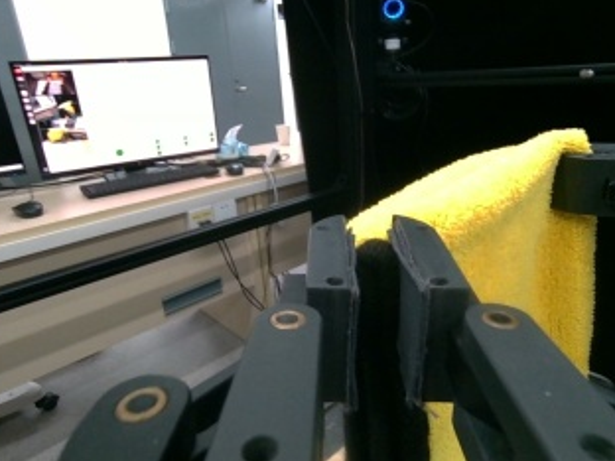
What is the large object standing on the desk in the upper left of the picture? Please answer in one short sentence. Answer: It is a computer monitor with its screen switched on.
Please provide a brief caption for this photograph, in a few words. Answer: Robotic gripper beside a yellow towel
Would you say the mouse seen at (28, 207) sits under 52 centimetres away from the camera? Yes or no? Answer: no
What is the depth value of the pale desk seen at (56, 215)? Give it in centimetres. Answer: 118 centimetres
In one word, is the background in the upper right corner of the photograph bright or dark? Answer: Dark
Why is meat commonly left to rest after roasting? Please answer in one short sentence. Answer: Resting allows the meat to retain more of its juices when it is carved.
